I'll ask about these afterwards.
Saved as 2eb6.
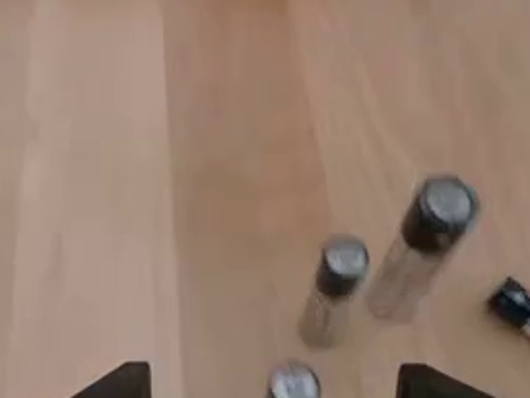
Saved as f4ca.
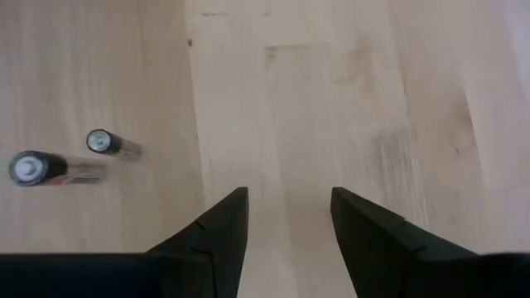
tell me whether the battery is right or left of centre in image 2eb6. Right
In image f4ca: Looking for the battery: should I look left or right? Left
